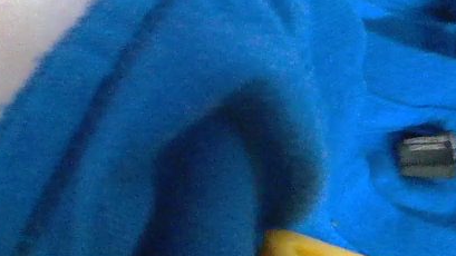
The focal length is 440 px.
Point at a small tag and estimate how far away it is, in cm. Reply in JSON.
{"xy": [426, 156], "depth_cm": 12.4}
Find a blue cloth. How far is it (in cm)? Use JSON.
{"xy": [228, 98], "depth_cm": 7.1}
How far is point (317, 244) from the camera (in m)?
0.082
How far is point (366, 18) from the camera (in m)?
0.119
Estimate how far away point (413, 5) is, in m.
0.126
